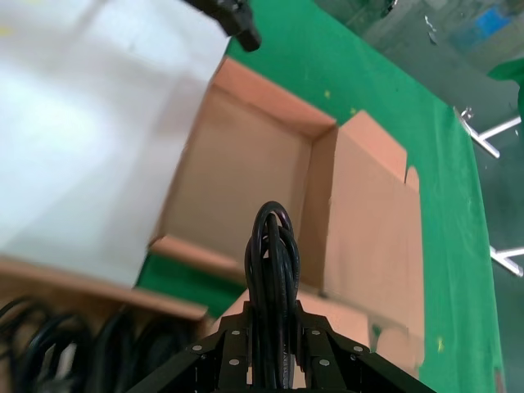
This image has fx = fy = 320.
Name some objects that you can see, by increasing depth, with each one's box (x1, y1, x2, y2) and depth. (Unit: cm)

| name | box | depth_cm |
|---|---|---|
| open cardboard box | [0, 256, 209, 392] | 28.1 |
| white board | [0, 0, 228, 286] | 35.3 |
| open cardboard box | [151, 58, 424, 373] | 42.9 |

